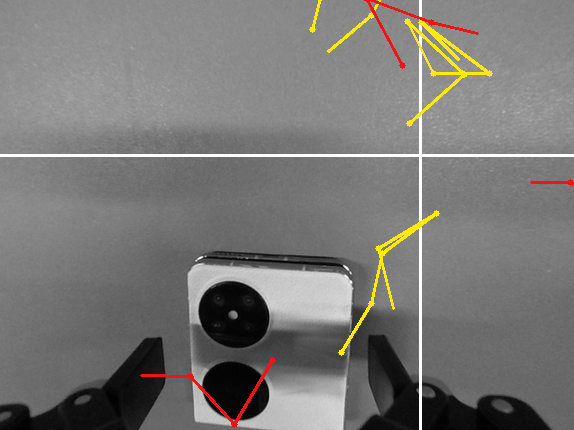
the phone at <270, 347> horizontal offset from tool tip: 0.1 inches to the right.
